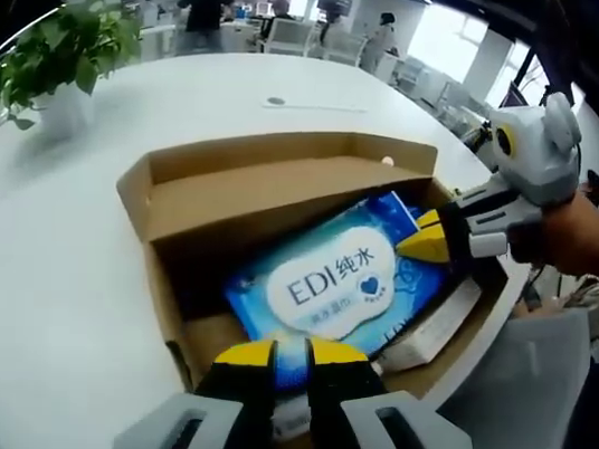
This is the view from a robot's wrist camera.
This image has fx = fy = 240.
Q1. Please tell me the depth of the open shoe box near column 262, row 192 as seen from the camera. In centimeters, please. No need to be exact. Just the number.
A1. 19

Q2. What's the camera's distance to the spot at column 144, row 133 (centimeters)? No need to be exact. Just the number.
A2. 33

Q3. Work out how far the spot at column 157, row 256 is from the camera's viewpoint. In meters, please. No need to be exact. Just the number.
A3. 0.13

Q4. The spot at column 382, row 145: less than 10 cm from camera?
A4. no

